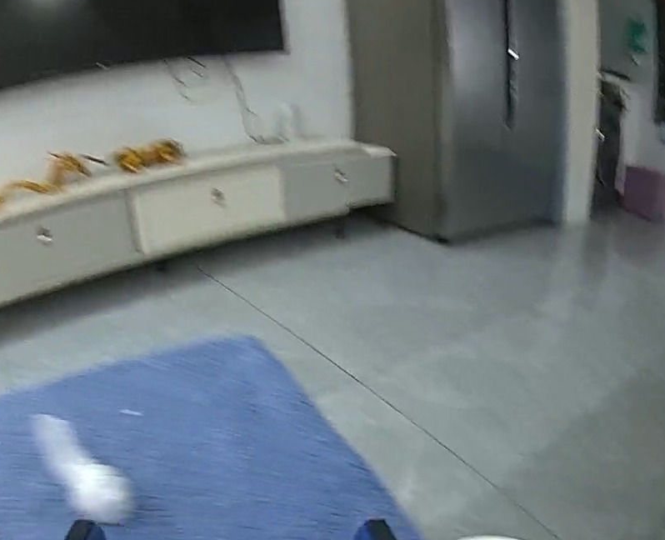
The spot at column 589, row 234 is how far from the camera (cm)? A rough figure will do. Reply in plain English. The depth is 267 cm.
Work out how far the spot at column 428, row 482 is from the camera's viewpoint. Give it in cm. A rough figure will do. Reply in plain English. Depth: 94 cm.
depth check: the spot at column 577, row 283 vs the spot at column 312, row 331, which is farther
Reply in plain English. The spot at column 577, row 283 is more distant.
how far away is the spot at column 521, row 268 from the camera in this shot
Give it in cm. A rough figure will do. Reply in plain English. 206 cm or so.
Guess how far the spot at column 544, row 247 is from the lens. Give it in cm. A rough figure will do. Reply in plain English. It's roughly 236 cm from the lens.
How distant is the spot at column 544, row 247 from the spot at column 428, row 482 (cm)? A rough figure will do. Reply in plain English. approx 174 cm
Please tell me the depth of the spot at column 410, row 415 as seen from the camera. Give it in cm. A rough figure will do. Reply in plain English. Close to 114 cm.
